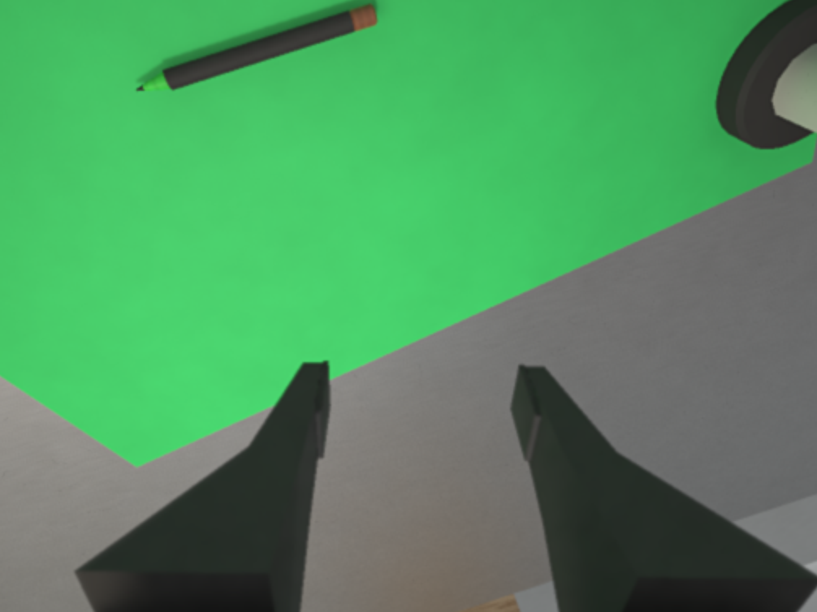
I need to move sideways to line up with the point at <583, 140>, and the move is 4 inches right.
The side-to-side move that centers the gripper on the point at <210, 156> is 4 inches left.
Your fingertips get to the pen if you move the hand 3 inches left, 2 inches up and 6 inches forward.
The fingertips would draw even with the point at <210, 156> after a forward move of 7 inches.
